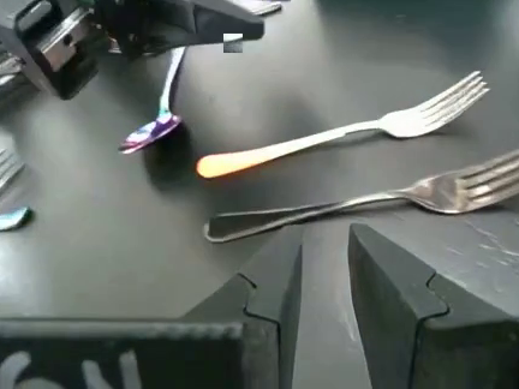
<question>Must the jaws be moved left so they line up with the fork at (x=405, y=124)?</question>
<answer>no</answer>
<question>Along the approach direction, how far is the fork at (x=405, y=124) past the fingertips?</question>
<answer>About 12.5 centimetres.</answer>
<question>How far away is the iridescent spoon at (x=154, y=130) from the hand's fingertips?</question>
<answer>About 19.6 centimetres.</answer>
